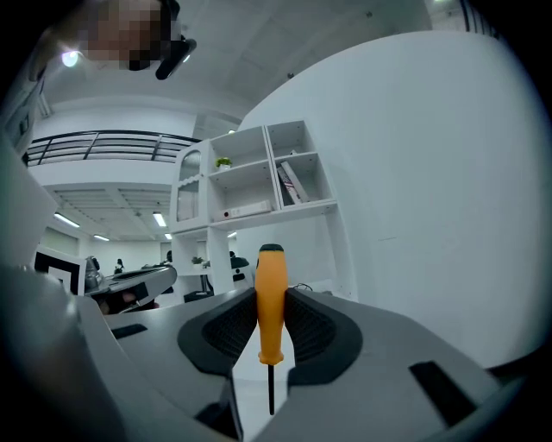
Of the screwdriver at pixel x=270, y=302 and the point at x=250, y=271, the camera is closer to the screwdriver at pixel x=270, y=302.
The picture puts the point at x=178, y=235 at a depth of 688 mm.
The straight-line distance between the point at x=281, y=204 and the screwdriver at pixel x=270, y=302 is 572 mm.
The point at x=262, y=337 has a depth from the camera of 98 mm.
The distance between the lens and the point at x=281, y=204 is 643 mm.
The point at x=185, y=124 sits 2336 mm from the camera.
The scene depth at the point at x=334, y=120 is 817 mm.
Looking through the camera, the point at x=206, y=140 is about 782 mm away.
